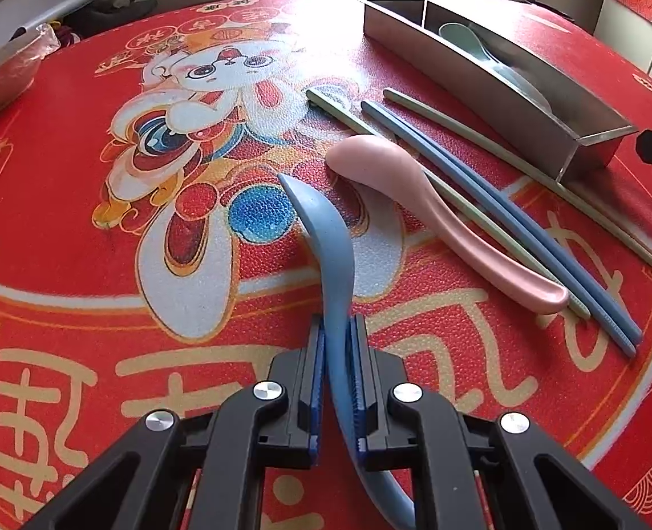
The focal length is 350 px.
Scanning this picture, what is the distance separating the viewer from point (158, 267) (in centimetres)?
15.2

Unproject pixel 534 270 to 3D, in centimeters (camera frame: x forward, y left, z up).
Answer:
(14.5, -9.8, -0.4)

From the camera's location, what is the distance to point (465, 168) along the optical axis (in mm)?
180

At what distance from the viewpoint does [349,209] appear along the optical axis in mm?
171

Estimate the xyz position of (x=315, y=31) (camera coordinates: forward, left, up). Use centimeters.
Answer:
(32.5, 1.4, 25.6)

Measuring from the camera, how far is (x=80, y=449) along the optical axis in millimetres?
101

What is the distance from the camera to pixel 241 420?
6.9 cm

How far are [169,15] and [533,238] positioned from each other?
1.916 ft

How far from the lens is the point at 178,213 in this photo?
0.561 feet

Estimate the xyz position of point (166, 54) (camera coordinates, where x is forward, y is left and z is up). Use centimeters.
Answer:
(30.6, 17.7, 22.5)

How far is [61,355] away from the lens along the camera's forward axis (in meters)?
0.12

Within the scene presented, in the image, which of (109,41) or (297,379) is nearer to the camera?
(297,379)

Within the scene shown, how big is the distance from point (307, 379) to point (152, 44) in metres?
0.44

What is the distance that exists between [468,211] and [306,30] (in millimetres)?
299

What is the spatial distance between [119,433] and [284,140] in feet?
0.59

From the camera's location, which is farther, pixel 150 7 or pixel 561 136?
pixel 150 7

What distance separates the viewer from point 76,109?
0.25 m

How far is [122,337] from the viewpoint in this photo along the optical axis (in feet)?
0.43

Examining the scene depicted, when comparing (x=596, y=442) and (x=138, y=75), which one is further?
(x=138, y=75)

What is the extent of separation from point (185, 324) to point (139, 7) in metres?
1.04

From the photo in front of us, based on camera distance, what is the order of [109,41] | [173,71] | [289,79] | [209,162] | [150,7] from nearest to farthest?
1. [209,162]
2. [289,79]
3. [173,71]
4. [109,41]
5. [150,7]

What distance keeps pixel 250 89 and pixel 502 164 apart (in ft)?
0.63

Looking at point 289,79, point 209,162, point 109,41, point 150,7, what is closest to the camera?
point 209,162
